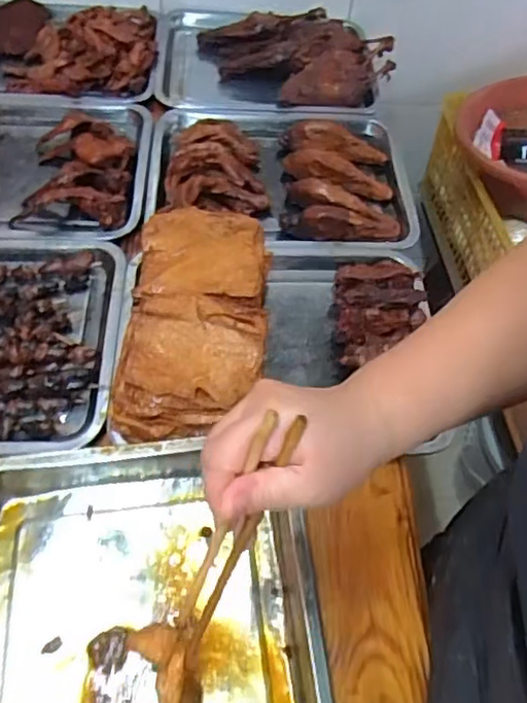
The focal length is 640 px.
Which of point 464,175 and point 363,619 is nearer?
point 363,619

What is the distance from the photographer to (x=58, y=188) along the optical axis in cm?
74.7

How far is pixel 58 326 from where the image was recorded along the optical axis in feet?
2.296

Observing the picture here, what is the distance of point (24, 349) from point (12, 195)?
26.3 cm

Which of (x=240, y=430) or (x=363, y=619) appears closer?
(x=240, y=430)

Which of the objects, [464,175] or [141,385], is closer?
[141,385]

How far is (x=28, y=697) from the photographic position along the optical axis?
56.0cm

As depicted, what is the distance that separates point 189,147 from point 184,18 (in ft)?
1.128

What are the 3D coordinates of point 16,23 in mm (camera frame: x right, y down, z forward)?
(-388, -513, 940)

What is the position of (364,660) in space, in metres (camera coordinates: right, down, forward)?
(0.086, 0.254, 0.585)

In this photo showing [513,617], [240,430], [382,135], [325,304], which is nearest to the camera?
[513,617]

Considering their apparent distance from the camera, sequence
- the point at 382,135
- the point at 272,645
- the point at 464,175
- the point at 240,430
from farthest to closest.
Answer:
the point at 464,175, the point at 382,135, the point at 272,645, the point at 240,430

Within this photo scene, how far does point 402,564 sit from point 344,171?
0.476m

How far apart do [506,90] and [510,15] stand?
0.424ft

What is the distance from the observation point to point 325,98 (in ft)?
3.039

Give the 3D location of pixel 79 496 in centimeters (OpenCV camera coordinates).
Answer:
(-17.0, 13.0, 62.8)

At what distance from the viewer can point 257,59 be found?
2.998ft

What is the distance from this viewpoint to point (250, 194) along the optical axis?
32.04 inches

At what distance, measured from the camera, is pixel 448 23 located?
3.503 ft

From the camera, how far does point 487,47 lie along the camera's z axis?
1.108 meters

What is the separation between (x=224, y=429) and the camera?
389 mm

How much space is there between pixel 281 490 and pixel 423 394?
0.103 m

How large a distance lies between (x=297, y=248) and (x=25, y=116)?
442 mm
